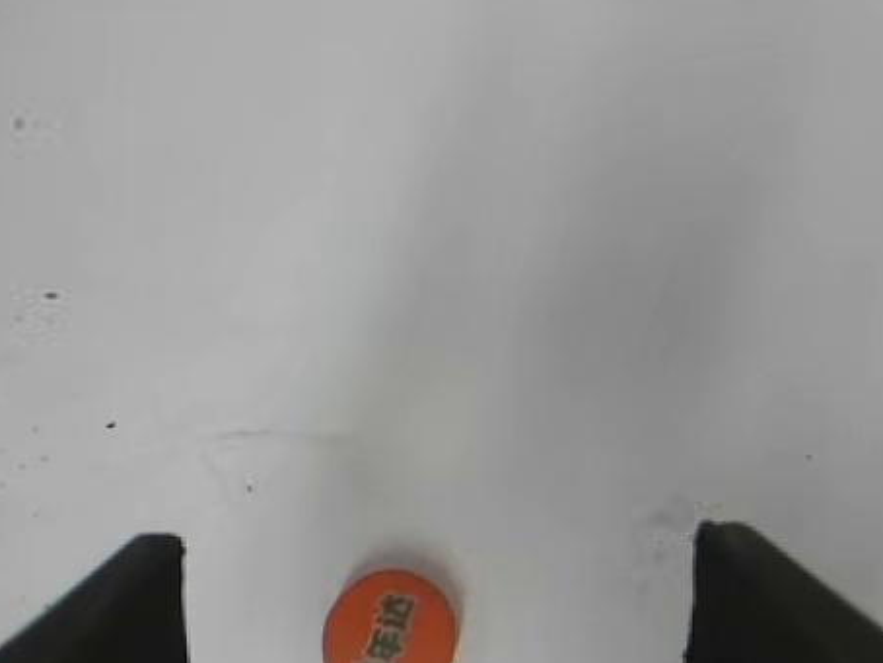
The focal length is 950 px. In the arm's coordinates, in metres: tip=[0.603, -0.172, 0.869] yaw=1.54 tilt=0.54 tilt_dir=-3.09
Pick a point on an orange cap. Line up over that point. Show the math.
Orange cap: at (391, 628)
Spot straight below the gripper: (454, 561)
Gap right in the image ~ -0.013 m
Gap up in the image ~ -0.013 m
Image right, in the arm's axes = (cos(yaw), sin(yaw)) = (cos(1.54), sin(1.54)) = (0.031, 1.000)
Image up, in the arm's axes = (-sin(yaw), cos(yaw)) = (-1.000, 0.031)
Move = gap right * image right + gap up * image up = -0.013 * (0.031, 1.000) + (-0.013) * (-1.000, 0.031) = (0.013, -0.013) m
Target = tip + move = (0.603, -0.172) + (0.013, -0.013) = (0.616, -0.185) m
Length of the move = sqrt(0.013**2 + (-0.013)**2) = 0.018 m
Lined up before moving (within 0.02 m)? 0.018 < 0.02, so yes
